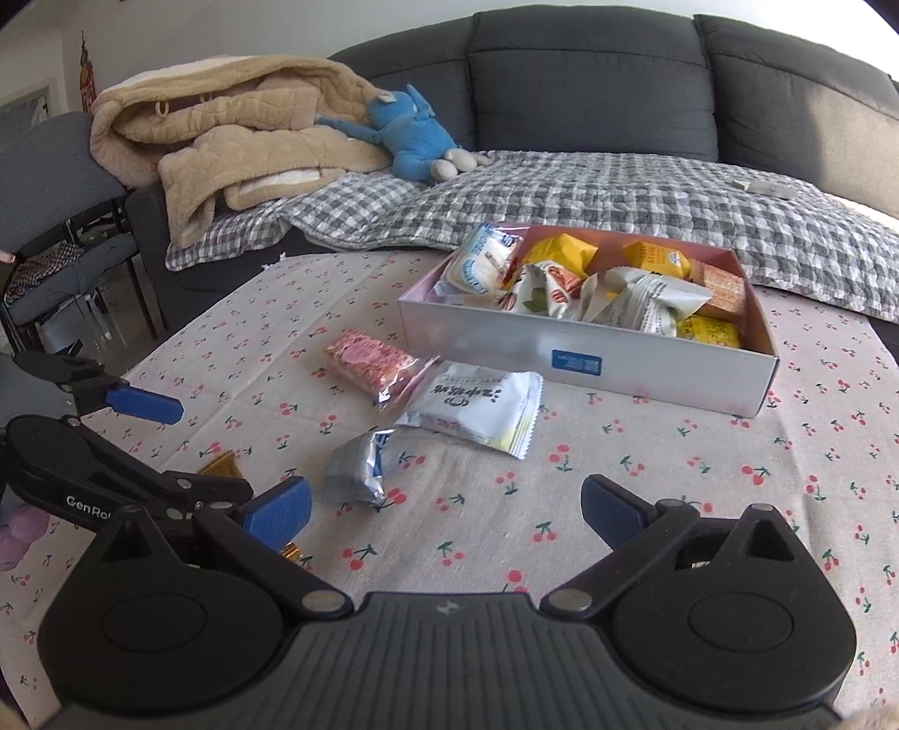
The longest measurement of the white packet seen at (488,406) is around 7.4 cm.
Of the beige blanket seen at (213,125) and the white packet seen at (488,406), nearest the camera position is the white packet.
